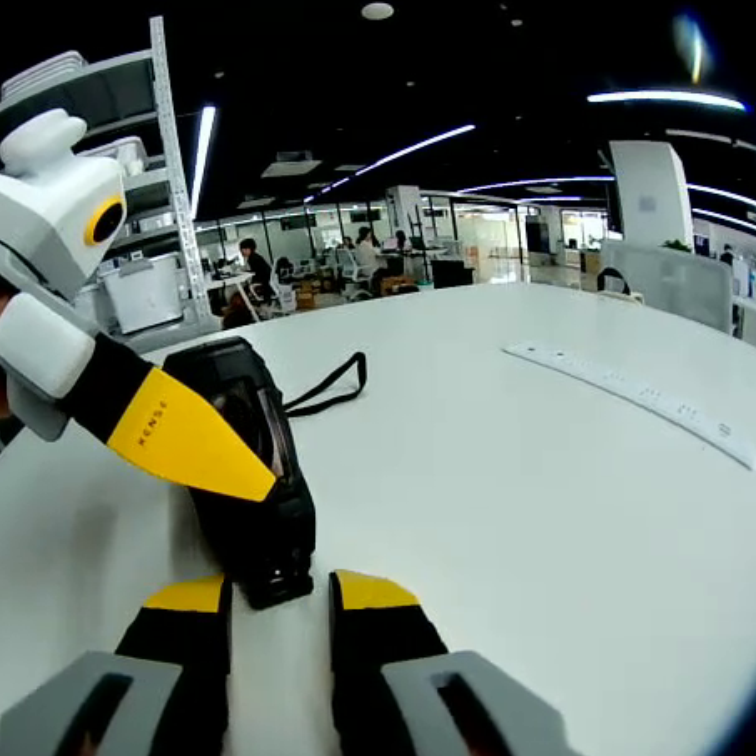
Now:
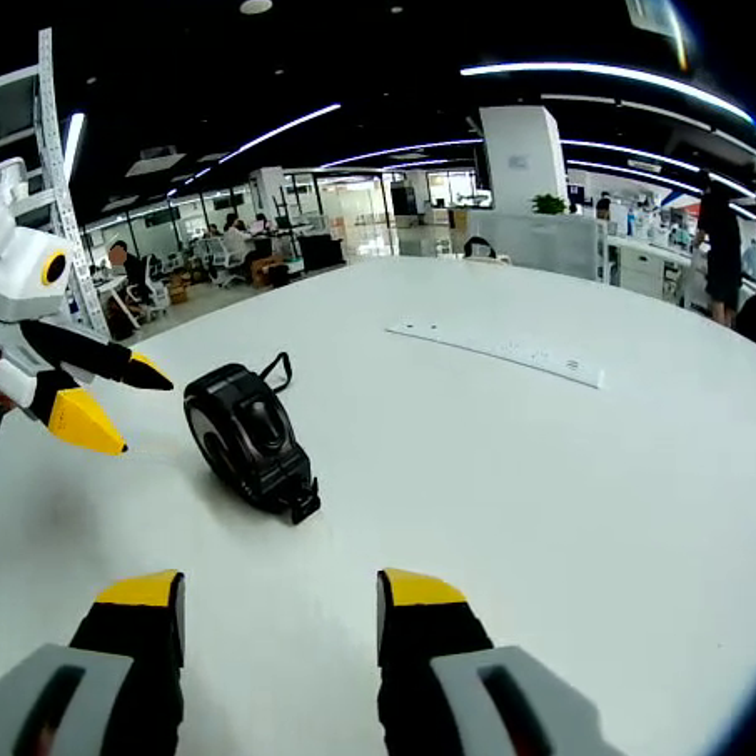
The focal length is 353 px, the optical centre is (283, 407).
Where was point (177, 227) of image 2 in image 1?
[312, 235]
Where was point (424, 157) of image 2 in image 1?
[558, 192]
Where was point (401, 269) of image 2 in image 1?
[528, 293]
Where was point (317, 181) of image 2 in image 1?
[454, 206]
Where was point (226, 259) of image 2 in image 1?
[354, 272]
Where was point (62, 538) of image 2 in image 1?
[32, 510]
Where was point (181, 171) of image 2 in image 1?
[317, 178]
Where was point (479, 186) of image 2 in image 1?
[611, 228]
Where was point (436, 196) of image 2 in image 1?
[569, 236]
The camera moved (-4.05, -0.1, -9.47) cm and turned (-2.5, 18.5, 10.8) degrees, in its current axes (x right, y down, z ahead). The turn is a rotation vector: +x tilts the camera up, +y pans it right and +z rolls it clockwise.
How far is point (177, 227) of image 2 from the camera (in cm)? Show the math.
In image 1: (312, 235)
Lens distortion: too large to triangulate
Estimated depth ≈ 508.8 cm
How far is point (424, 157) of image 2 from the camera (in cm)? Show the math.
In image 1: (558, 192)
Lens distortion: too large to triangulate
Estimated depth ≈ 445.9 cm
